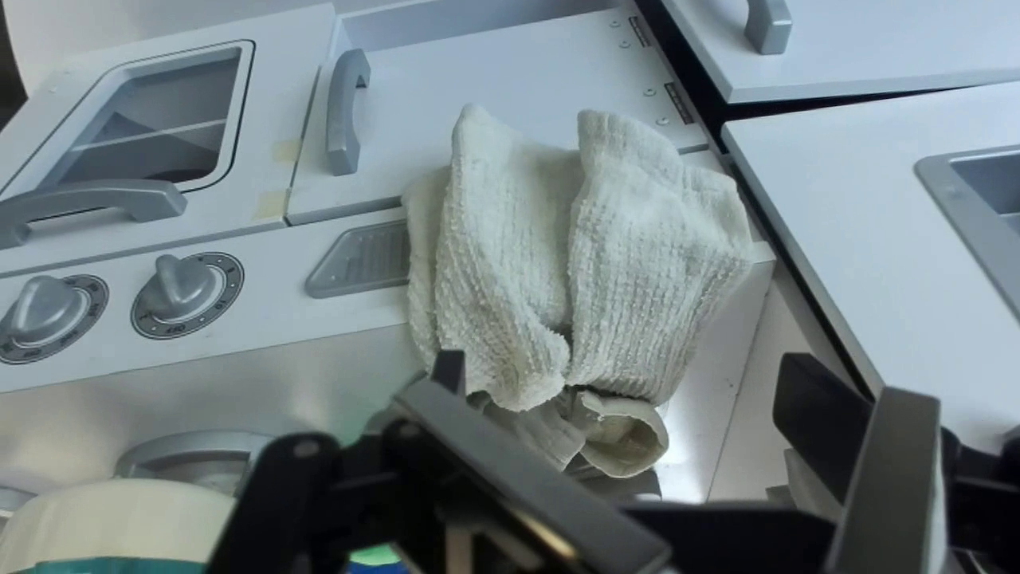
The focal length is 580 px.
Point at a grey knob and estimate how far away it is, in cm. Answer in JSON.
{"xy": [178, 292], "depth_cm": 29.3}
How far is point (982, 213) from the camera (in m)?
0.239
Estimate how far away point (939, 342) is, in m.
0.203
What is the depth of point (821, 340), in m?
0.239
